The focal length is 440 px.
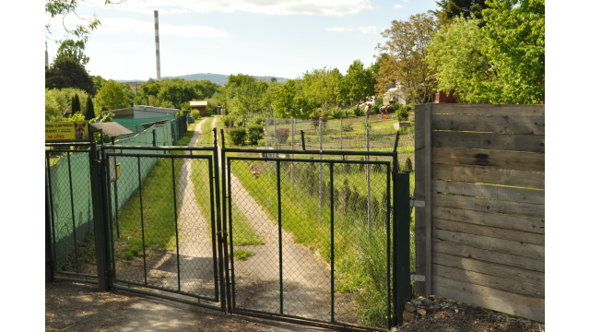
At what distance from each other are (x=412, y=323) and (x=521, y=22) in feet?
65.3

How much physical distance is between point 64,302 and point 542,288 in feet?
20.1

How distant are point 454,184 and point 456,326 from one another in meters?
1.46

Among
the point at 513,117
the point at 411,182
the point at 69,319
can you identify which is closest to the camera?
the point at 513,117

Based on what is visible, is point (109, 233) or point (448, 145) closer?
point (448, 145)

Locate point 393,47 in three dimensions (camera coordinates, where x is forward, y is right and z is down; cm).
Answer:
(5272, 1182, -1426)

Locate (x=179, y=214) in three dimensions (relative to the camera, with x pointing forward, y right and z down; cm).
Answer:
(1191, -314, 132)

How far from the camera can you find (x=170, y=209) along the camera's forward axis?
12.6m

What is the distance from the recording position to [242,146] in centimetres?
2903

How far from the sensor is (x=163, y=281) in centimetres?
741

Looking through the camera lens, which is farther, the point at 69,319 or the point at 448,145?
the point at 69,319

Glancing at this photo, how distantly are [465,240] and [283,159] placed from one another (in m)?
2.30

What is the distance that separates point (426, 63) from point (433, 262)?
47.3 metres

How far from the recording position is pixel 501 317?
15.0 feet

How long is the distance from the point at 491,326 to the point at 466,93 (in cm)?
3455

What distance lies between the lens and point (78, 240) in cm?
868

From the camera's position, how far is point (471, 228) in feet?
15.2

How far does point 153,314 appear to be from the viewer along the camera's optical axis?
589 cm

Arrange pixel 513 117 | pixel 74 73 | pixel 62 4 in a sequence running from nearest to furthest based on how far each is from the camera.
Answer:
pixel 513 117, pixel 62 4, pixel 74 73

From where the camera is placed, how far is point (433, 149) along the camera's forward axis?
15.8 ft

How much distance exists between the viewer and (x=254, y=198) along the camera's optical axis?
44.2ft

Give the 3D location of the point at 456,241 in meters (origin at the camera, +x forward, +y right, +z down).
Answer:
(4.75, 1.76, 0.82)
